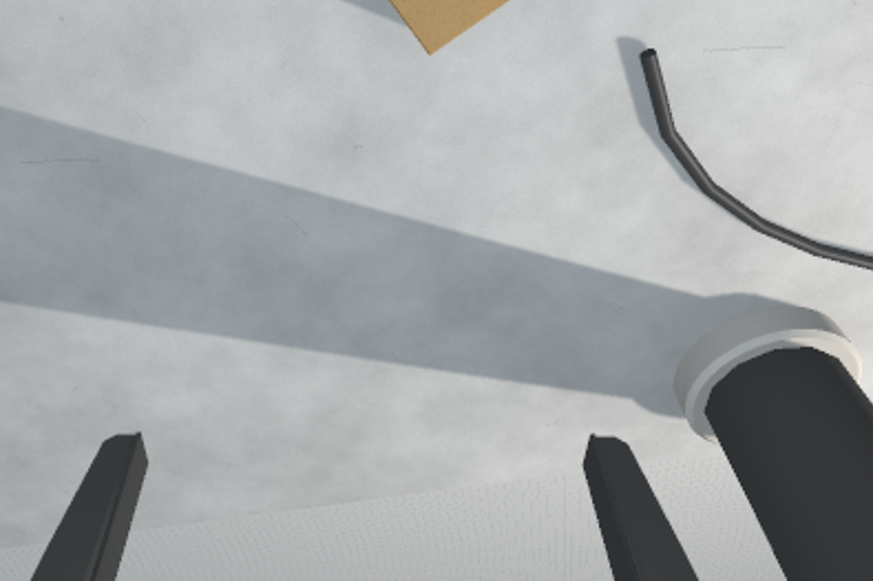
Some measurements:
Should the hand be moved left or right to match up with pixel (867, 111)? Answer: I'd say right.
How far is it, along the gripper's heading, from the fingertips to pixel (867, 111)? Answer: Pixel (867, 111): 9.3 in.
